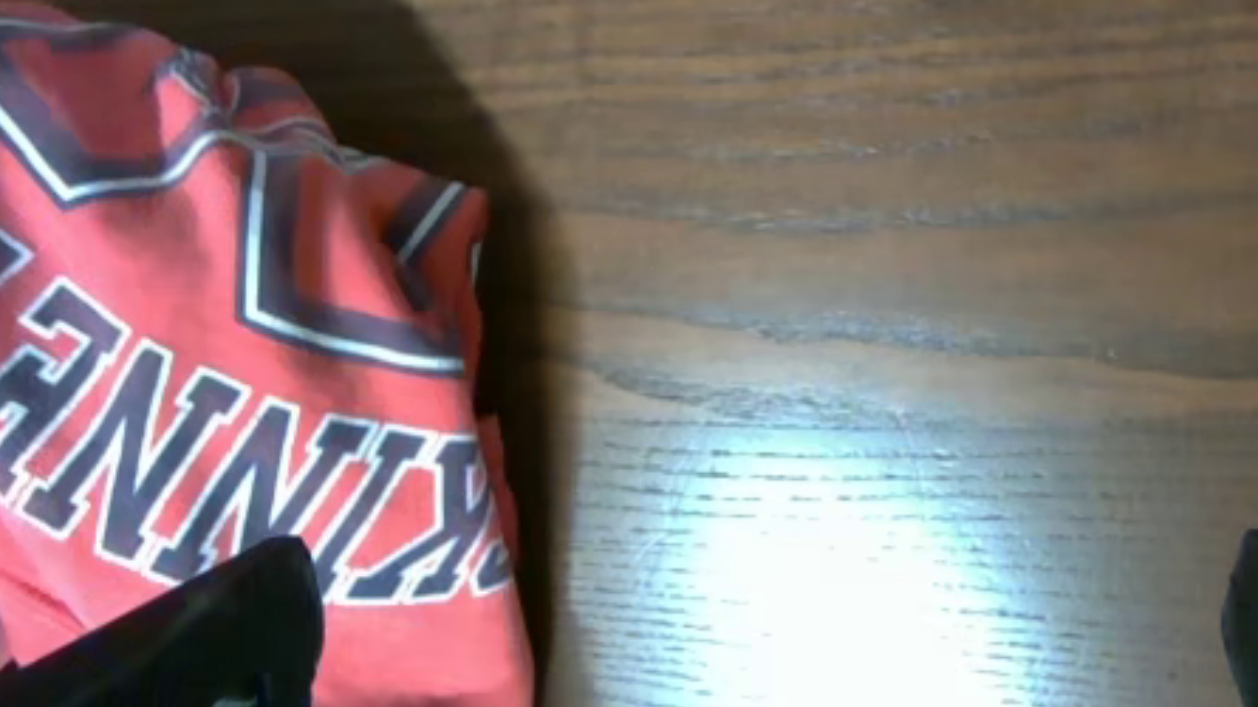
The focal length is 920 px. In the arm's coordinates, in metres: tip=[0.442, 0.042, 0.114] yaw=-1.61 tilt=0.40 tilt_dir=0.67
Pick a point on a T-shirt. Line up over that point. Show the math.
T-shirt: pixel (173, 315)
Spot straight below the gripper: (910, 358)
Error right in the picture ≈ -0.145 m
Error up in the picture ≈ 0.013 m
Picture right, in the arm's axes = (cos(yaw), sin(yaw)) = (cos(-1.61), sin(-1.61)) = (-0.039, -0.999)
Picture up, in the arm's axes = (-sin(yaw), cos(yaw)) = (0.999, -0.039)
Move = error right · picture right + error up · picture up = -0.145 · (-0.039, -0.999) + 0.013 · (0.999, -0.039) = (0.019, 0.144) m
New position = tip + move = (0.442, 0.042) + (0.019, 0.144) = (0.461, 0.186) m
Distance to move = √(0.019² + 0.144²) = 0.145 m
Lined up already (within 0.02 m)? 0.145 ≥ 0.02, so no
